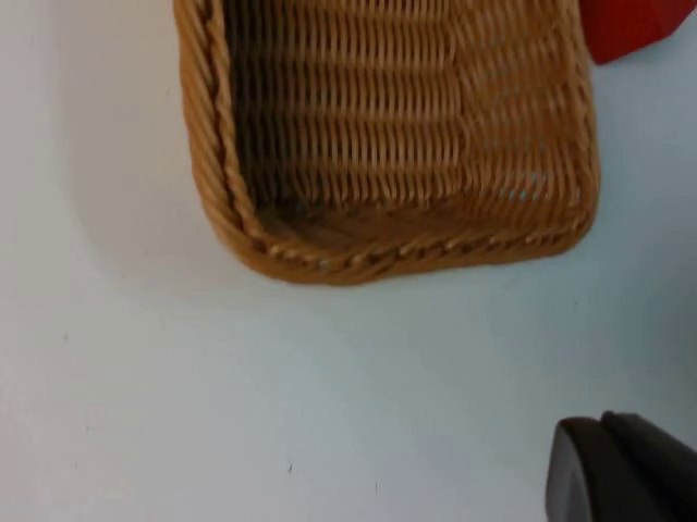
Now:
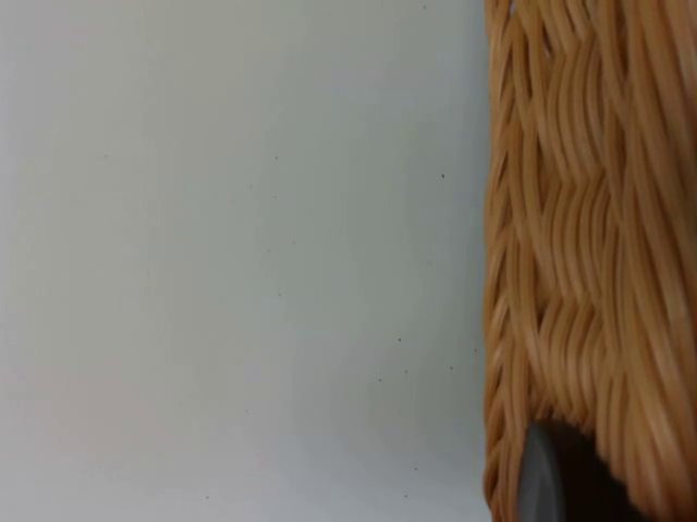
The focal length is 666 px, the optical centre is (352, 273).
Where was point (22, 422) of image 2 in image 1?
out of view
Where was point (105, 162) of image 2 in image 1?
out of view
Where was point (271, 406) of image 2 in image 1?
[44, 151]
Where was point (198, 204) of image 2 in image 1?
out of view
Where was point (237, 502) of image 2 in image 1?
[23, 230]
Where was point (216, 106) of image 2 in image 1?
out of view
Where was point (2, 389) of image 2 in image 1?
out of view
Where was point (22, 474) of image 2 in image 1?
out of view
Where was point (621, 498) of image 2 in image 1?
on the gripper
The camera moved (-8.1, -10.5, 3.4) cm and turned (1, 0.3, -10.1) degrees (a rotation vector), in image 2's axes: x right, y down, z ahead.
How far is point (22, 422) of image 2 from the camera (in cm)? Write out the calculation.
In image 1: out of view, so can't triangulate
Depth by eye ≈ 17.9 cm
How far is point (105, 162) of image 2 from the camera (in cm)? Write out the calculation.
In image 1: out of view, so can't triangulate
Depth by eye ≈ 19.4 cm
